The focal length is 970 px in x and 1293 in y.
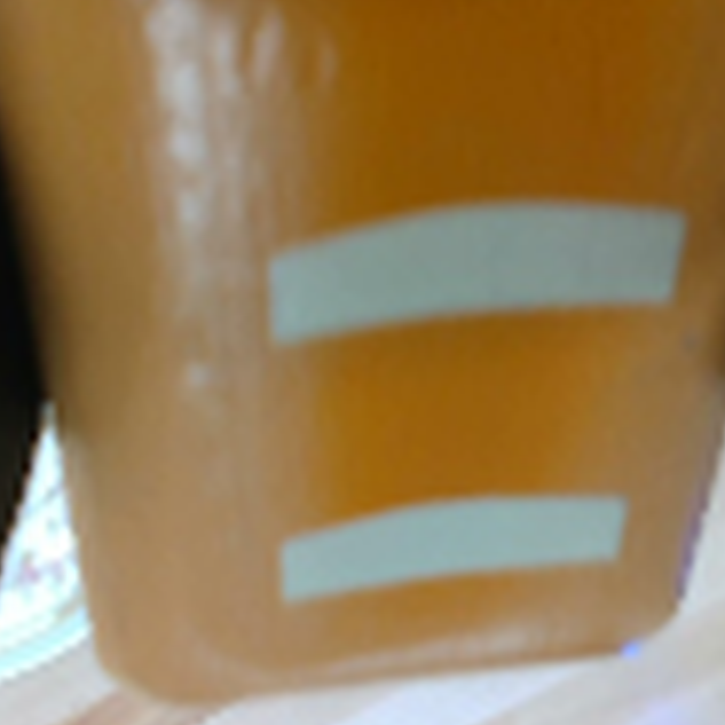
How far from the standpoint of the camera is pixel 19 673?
408mm

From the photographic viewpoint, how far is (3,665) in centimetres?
39.6

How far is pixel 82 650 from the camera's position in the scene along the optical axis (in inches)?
15.97

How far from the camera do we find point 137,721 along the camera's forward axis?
429 mm

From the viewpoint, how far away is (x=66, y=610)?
0.388 m

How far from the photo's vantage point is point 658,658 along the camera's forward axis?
447mm

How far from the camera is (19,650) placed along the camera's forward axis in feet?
1.291

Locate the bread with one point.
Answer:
(390,256)

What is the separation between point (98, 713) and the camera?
16.68 inches
